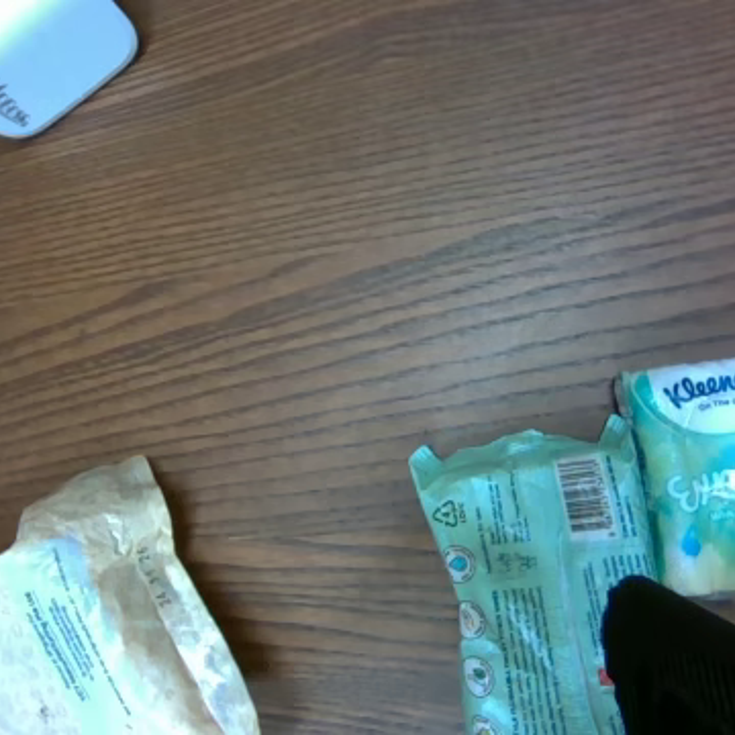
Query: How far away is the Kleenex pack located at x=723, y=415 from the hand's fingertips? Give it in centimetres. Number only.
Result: 18.1
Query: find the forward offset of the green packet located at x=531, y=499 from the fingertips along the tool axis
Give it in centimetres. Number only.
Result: 12.0
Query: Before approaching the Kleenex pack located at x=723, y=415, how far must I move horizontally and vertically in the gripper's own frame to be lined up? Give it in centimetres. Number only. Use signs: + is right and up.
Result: (+13.8, -3.1)
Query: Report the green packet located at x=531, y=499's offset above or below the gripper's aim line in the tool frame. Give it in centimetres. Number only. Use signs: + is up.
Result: -6.8
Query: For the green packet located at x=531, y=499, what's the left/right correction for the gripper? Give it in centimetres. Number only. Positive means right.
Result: +8.5
